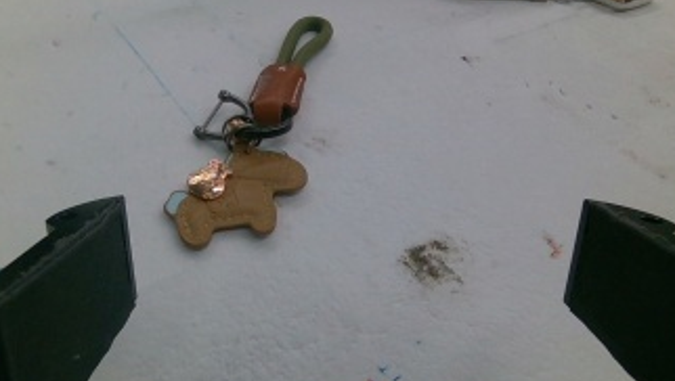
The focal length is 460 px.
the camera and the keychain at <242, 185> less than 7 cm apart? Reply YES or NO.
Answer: NO
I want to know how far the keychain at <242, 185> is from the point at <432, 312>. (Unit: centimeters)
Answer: Approximately 8.7 cm
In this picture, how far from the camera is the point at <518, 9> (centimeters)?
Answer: Approximately 34.9 cm
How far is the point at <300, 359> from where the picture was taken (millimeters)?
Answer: Approximately 145 mm
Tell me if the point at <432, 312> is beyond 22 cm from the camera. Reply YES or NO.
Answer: NO
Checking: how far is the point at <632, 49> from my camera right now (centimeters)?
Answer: Approximately 33.4 cm
